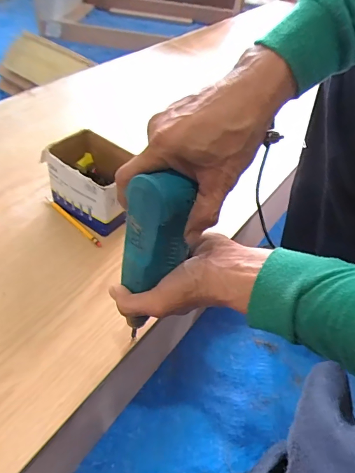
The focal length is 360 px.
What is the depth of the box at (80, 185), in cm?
58.7
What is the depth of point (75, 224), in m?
0.59
